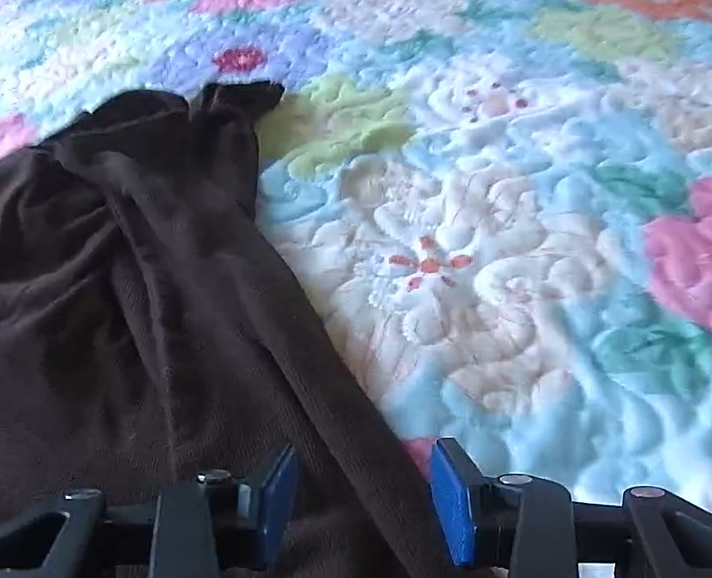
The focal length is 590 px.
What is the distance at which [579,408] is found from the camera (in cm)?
21.8

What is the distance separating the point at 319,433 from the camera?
207 millimetres

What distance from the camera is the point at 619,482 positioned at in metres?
0.194

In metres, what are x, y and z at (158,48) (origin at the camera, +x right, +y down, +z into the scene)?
(-0.182, -0.225, 0.506)

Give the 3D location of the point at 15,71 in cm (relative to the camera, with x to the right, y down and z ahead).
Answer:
(-37.4, -24.4, 55.7)

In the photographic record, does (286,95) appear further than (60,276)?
Yes

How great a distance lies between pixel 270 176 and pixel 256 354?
136mm

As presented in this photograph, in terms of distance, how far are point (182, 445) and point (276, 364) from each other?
0.049m

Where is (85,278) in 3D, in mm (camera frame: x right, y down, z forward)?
(-127, -6, 262)

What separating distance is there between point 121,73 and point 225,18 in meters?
0.126

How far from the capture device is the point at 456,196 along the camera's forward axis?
31.2cm

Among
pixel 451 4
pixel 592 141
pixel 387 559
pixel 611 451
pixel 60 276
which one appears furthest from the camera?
pixel 451 4

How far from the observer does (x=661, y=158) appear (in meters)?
0.323

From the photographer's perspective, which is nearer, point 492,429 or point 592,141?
point 492,429

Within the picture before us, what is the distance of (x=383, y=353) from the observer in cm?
24.4

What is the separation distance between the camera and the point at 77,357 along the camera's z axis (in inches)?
9.47

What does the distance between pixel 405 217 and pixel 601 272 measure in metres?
0.101

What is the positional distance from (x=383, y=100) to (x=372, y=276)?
0.168 metres

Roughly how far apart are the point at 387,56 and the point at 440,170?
164 mm

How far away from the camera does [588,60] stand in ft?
1.394

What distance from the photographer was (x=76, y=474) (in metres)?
0.203

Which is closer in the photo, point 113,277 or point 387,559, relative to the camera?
point 387,559

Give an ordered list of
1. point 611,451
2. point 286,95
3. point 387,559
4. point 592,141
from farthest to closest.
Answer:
point 286,95, point 592,141, point 611,451, point 387,559
